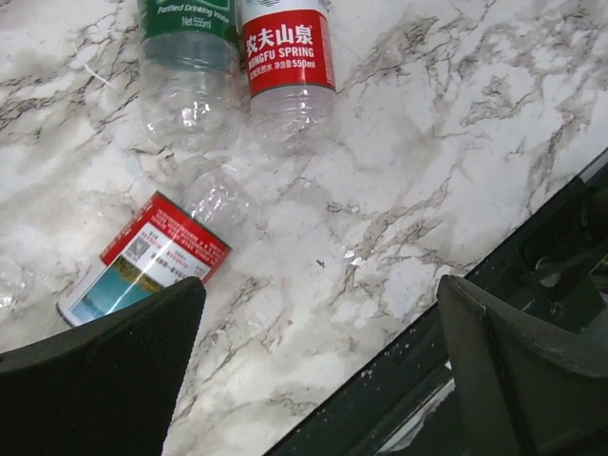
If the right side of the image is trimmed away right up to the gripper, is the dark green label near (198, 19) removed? no
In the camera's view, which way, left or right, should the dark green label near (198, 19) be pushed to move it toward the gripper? right
